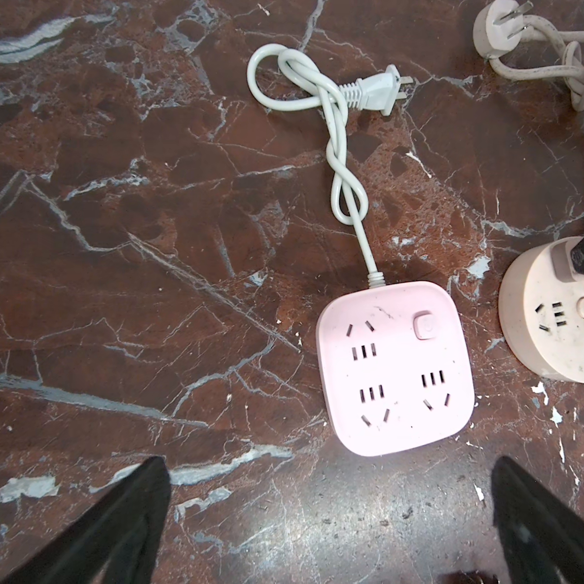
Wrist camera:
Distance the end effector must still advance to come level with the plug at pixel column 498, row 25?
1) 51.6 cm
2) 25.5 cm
2) 25.5 cm

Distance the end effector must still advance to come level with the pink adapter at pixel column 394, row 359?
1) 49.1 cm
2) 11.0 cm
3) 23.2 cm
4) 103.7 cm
2) 11.0 cm

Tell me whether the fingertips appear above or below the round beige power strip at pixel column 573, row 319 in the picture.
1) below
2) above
1) below

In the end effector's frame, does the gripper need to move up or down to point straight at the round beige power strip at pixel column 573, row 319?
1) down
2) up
1) down

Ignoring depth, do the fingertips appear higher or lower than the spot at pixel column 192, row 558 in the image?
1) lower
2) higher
2) higher

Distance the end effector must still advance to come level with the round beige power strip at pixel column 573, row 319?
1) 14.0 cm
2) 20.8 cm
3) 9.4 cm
1) 14.0 cm

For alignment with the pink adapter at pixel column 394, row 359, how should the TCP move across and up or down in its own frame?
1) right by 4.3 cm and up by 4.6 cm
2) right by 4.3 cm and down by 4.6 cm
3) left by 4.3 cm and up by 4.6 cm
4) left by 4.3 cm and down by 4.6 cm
2) right by 4.3 cm and down by 4.6 cm

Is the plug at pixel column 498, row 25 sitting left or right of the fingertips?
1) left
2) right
2) right

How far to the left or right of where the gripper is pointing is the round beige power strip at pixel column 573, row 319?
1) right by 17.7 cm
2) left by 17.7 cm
1) right by 17.7 cm

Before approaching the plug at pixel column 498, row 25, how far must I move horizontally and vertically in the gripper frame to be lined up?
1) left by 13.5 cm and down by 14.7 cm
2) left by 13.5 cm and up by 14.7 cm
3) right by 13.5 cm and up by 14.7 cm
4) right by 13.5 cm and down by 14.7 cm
3) right by 13.5 cm and up by 14.7 cm

